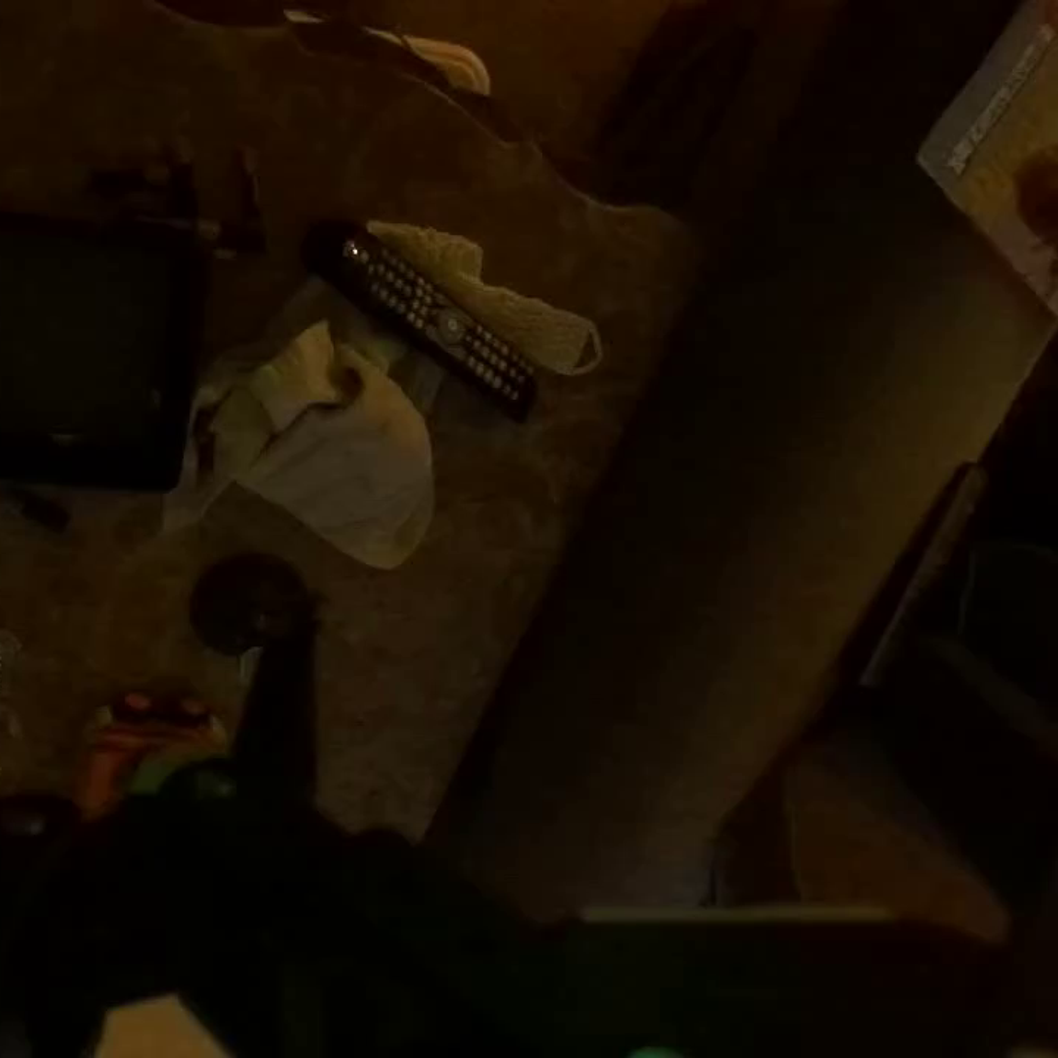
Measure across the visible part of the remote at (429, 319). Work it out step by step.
Actual span ≈ 20.7 cm
Opposite edges: (311, 229), (532, 399)
Span in pixels = √((532 - 311)² + (399 - 229)²) = 279 px
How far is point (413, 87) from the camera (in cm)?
72.0
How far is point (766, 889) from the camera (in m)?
0.901
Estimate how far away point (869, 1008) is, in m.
0.086
